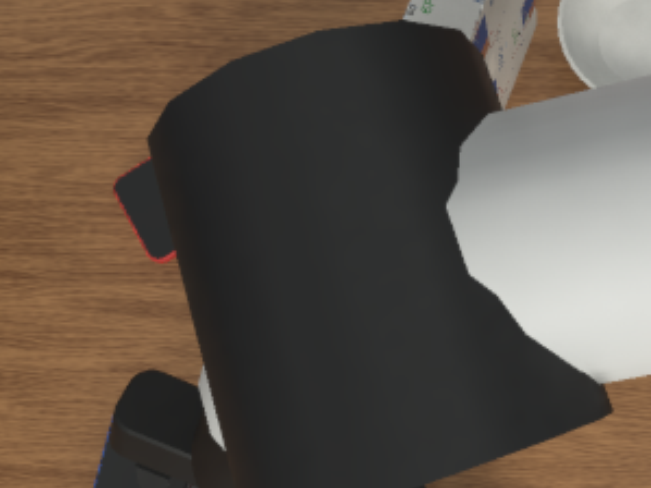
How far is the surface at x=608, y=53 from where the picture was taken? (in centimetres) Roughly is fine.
60 centimeters

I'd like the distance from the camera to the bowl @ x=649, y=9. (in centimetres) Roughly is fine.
59 centimeters

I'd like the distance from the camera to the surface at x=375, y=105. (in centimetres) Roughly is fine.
23 centimeters

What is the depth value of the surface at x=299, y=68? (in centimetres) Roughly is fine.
23 centimeters

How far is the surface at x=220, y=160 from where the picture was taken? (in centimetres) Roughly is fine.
24 centimeters

